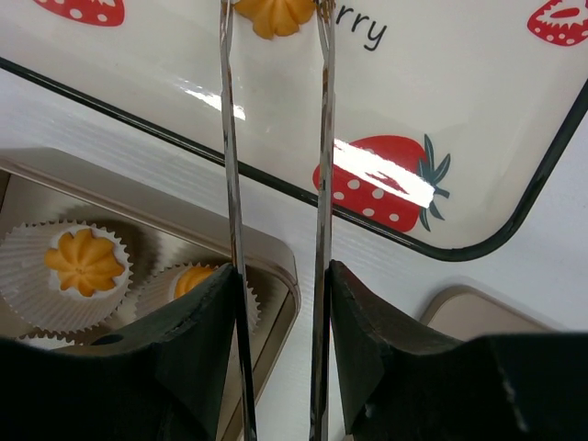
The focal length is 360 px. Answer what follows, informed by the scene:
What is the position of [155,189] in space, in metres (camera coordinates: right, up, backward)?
(-0.085, 0.020, -0.221)

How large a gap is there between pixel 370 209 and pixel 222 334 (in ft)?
0.49

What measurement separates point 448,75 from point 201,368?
8.25 inches

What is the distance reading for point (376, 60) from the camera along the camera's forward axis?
0.21 metres

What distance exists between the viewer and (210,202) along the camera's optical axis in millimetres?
225

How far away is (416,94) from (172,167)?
0.15 meters

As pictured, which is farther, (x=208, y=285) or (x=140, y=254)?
(x=140, y=254)

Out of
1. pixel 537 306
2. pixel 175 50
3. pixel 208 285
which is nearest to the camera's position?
pixel 208 285

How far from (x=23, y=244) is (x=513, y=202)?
0.29m

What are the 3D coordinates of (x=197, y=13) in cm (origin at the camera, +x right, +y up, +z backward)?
(-5.4, 11.6, -19.9)

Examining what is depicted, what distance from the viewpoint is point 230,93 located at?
0.683 ft

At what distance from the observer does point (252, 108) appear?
211mm

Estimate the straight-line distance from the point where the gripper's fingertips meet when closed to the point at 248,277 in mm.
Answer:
89

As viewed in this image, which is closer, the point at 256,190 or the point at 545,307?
the point at 256,190

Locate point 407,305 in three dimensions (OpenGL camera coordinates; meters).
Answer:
(0.076, -0.056, -0.246)

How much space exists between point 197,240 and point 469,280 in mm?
181

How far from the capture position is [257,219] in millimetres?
228

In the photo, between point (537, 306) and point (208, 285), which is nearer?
point (208, 285)

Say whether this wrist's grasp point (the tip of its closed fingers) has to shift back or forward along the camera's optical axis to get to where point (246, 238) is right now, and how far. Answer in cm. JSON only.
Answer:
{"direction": "forward", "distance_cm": 5.5}

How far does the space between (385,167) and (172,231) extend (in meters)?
0.13

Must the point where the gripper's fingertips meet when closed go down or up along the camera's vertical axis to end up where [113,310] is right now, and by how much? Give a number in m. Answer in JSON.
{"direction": "down", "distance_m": 0.032}

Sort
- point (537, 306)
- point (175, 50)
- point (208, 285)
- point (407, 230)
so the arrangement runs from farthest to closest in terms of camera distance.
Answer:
1. point (537, 306)
2. point (407, 230)
3. point (175, 50)
4. point (208, 285)

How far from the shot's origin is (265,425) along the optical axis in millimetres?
262

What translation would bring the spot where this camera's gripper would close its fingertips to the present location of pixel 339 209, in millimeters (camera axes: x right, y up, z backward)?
(31, 27, -66)

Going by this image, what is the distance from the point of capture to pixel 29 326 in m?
0.23

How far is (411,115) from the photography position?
0.707 feet

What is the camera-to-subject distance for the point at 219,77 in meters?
0.21
